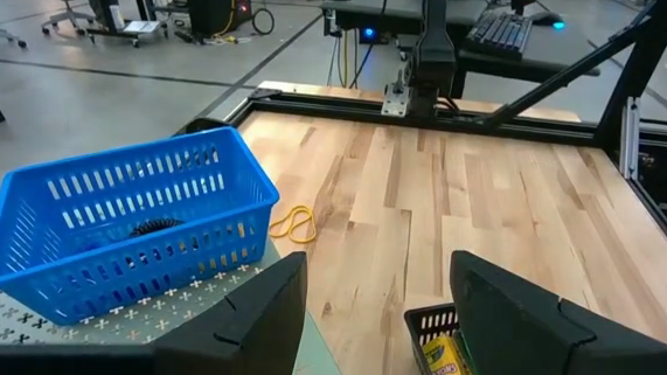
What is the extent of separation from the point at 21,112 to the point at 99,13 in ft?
5.75

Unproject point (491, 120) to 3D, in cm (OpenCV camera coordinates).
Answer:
(31.8, -13.4, 75.5)

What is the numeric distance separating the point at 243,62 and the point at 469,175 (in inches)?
141.29

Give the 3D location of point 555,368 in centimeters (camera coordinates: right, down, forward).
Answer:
(3.7, 3.0, 6.0)

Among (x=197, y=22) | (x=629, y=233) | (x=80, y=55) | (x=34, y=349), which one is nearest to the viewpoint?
(x=34, y=349)

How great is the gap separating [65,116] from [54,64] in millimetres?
1248

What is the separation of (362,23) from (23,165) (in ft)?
7.38

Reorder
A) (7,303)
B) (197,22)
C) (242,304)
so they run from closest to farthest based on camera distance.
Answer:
(242,304)
(7,303)
(197,22)

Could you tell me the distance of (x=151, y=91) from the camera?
3.22 metres

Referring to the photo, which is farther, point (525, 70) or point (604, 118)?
point (525, 70)

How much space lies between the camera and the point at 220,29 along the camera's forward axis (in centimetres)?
455.5

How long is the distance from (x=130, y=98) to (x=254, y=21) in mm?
2393

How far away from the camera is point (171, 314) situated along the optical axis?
0.23 meters

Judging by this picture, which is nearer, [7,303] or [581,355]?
[581,355]

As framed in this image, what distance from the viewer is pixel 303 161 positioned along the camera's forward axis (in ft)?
2.21

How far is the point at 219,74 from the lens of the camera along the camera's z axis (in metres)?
3.58

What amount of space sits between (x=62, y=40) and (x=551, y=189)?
519.9 centimetres

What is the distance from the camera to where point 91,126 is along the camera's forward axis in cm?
268.6

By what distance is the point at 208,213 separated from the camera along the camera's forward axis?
1.041 feet

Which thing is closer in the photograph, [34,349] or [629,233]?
[34,349]

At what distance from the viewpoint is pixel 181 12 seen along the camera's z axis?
474.6cm

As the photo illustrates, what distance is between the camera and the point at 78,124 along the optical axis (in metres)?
2.71

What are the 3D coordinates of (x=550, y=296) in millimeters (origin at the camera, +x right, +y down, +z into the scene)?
(44, 22, 75)
